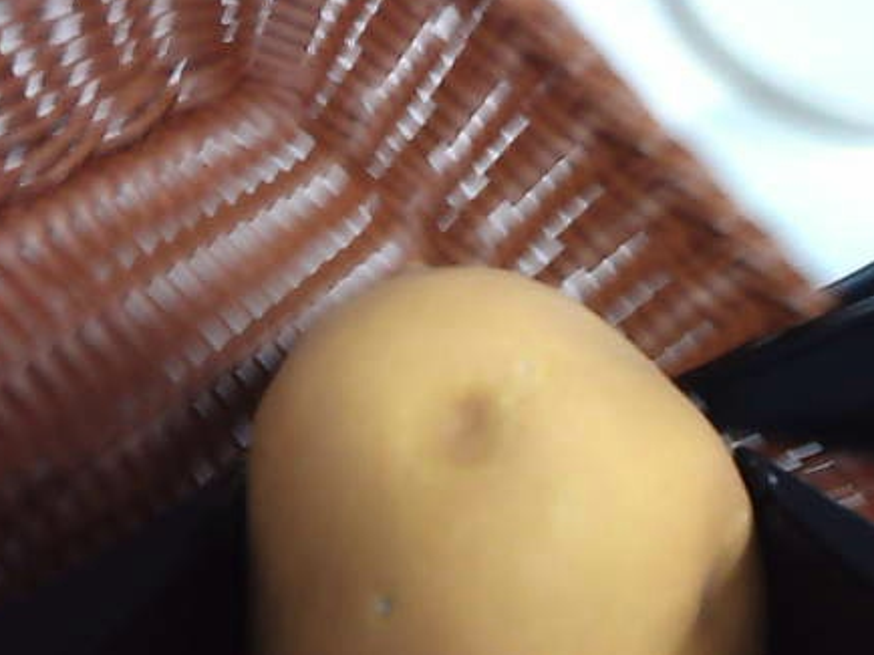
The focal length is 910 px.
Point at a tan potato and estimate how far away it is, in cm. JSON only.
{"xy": [508, 577], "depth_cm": 8.4}
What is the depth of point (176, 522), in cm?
10.6
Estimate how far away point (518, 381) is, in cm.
9.3
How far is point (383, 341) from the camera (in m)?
0.099
